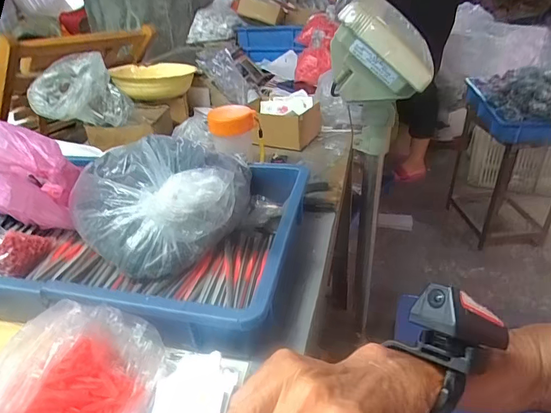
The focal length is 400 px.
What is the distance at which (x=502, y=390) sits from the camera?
29.8 centimetres

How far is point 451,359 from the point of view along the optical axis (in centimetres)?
24.1

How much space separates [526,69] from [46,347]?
1.324m

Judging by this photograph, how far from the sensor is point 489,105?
1215 mm

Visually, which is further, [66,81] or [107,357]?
[66,81]

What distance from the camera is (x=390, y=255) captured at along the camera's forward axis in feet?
5.369

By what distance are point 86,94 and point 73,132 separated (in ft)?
1.530

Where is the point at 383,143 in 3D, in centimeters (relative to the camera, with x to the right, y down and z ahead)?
(19.4, -11.5, 72.0)

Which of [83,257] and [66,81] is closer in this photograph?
[83,257]

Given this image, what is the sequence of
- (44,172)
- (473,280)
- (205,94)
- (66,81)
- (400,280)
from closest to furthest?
(44,172)
(66,81)
(205,94)
(473,280)
(400,280)

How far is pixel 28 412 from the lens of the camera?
32.2 centimetres

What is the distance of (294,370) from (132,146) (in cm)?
36.7

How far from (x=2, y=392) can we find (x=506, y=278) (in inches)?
58.20

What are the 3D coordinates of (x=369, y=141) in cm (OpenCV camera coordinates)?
(17.2, -11.9, 73.3)

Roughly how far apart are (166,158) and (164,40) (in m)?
1.164

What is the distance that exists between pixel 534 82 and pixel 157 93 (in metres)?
0.990

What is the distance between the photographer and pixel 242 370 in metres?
0.380

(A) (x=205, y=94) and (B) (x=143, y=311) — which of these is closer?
(B) (x=143, y=311)

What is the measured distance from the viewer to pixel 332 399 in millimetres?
180

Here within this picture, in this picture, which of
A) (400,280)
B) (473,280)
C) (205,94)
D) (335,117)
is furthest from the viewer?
(400,280)

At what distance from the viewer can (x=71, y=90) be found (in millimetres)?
749

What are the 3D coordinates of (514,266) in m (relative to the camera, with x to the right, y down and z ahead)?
(0.838, 0.211, 1.397)

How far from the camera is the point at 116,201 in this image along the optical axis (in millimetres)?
407
